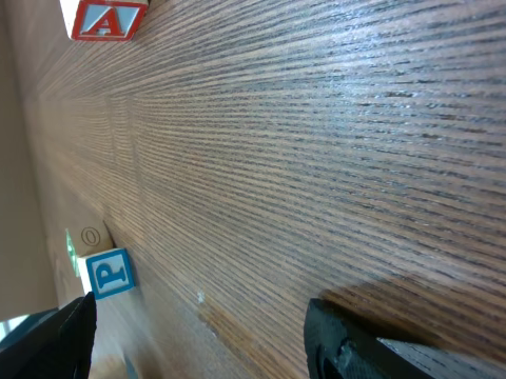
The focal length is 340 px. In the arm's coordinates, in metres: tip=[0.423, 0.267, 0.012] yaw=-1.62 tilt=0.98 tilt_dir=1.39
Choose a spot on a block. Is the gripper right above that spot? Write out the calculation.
Block: pixel (101, 20)
Where the gripper would land: (271, 283)
Offset right in the picture ≈ -0.092 m
Offset up in the picture ≈ 0.086 m
Picture right, in the arm's axes = (cos(yaw), sin(yaw)) = (cos(-1.62), sin(-1.62)) = (-0.049, -0.999)
Picture up, in the arm's axes = (-sin(yaw), cos(yaw)) = (0.999, -0.049)
Move = offset right · picture right + offset up · picture up = -0.092 · (-0.049, -0.999) + 0.086 · (0.999, -0.049) = (0.090, 0.088) m
Goal = tip + move = (0.423, 0.267) + (0.090, 0.088) = (0.513, 0.355) m
Distance to move = √(0.090² + 0.088²) = 0.126 m
Lined up (within 0.02 m)? 0.126 ≥ 0.02, so no
